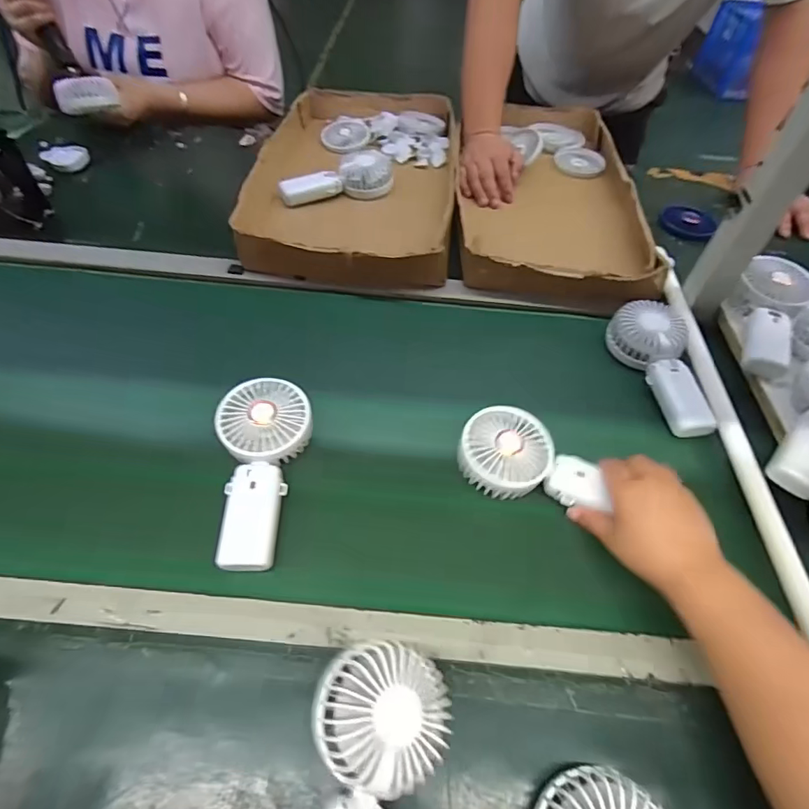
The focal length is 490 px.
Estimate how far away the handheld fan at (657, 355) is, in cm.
57.5
